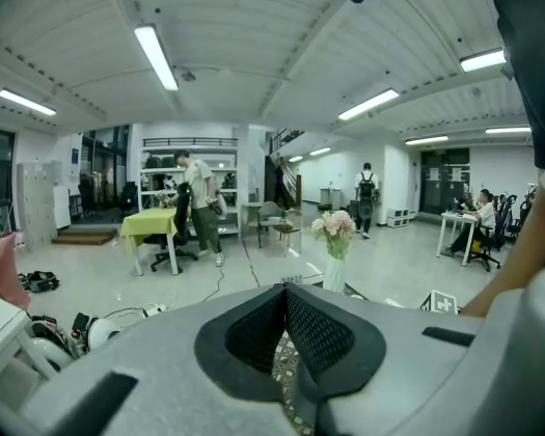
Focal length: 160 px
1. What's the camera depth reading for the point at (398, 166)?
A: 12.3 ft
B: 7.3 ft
A: 12.3 ft
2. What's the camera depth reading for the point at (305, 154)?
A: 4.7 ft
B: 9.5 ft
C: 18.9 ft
C: 18.9 ft
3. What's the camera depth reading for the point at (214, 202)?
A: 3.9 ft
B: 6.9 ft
B: 6.9 ft
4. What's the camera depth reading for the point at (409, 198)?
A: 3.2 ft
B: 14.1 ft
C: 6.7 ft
B: 14.1 ft
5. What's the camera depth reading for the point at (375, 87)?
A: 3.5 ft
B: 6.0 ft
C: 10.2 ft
B: 6.0 ft
